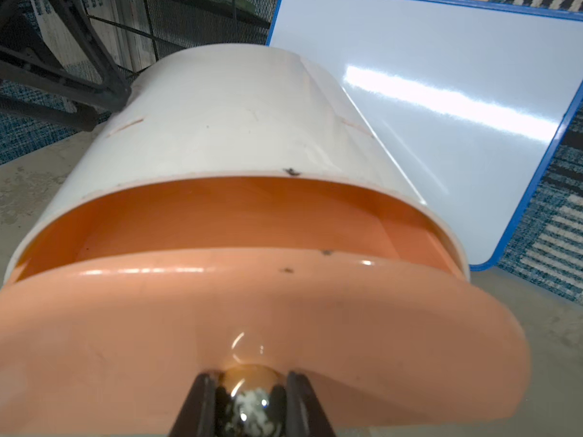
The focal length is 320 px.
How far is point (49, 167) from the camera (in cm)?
56.0
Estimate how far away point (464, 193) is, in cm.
30.9
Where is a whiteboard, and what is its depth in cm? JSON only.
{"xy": [466, 78], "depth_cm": 29.7}
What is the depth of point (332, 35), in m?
0.35
